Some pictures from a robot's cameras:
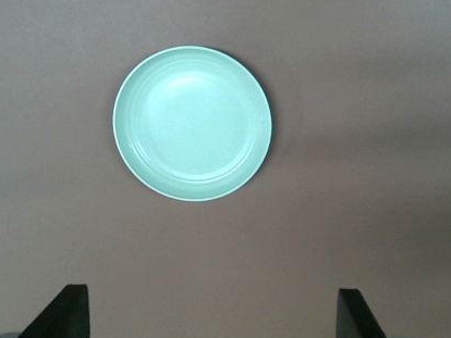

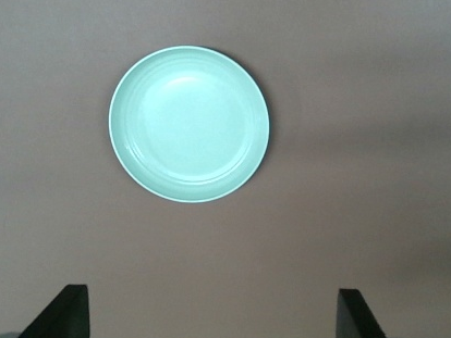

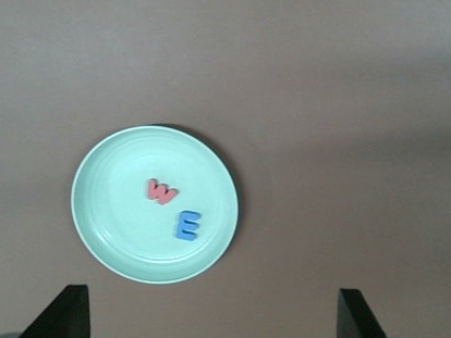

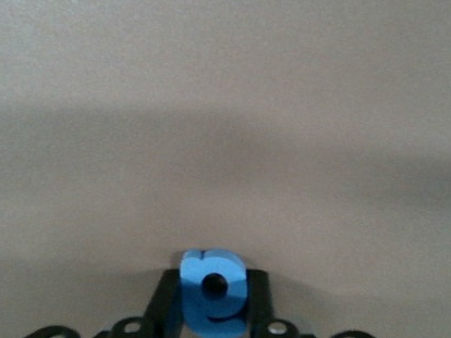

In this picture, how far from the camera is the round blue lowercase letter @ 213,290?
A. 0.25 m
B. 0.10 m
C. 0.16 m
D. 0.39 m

C

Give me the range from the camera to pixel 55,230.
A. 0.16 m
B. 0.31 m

A

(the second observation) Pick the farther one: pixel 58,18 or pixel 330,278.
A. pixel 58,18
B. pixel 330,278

B

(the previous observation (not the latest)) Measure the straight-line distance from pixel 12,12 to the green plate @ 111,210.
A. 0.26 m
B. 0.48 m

A

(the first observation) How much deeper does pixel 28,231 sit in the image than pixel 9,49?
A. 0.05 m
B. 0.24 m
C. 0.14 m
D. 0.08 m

D

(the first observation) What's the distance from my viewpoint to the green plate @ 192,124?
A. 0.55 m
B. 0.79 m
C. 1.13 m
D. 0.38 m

A

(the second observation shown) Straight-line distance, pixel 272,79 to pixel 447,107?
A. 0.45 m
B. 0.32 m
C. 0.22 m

C

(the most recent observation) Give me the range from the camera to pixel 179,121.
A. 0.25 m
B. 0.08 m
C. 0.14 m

C

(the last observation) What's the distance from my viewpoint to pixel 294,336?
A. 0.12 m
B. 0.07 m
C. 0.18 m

A

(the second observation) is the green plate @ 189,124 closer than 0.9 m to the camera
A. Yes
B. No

A

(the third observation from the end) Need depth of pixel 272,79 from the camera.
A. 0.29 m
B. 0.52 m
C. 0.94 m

B

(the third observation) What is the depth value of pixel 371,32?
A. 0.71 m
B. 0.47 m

B

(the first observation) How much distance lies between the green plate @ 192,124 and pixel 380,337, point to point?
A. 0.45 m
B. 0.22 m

A

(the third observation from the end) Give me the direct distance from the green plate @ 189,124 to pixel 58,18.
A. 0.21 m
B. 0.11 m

A

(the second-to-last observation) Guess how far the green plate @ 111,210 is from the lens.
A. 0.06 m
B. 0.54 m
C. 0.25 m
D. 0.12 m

B

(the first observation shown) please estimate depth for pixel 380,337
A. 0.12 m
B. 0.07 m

A

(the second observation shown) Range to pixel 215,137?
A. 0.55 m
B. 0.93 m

A

